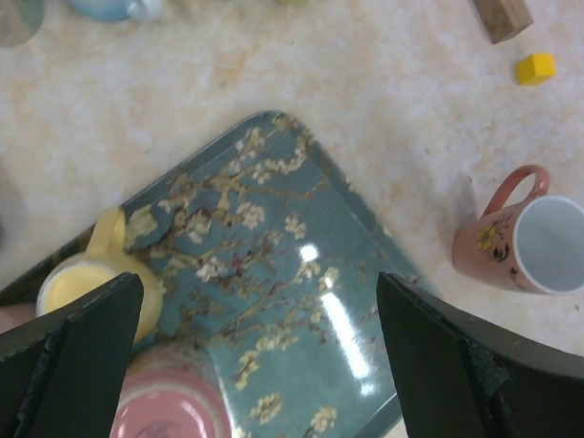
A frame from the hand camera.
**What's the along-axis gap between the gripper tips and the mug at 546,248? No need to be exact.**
145 mm

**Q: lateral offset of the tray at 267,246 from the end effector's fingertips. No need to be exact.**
8 mm right

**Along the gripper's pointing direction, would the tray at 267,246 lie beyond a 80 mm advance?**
yes

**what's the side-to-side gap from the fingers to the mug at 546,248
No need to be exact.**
259 mm right

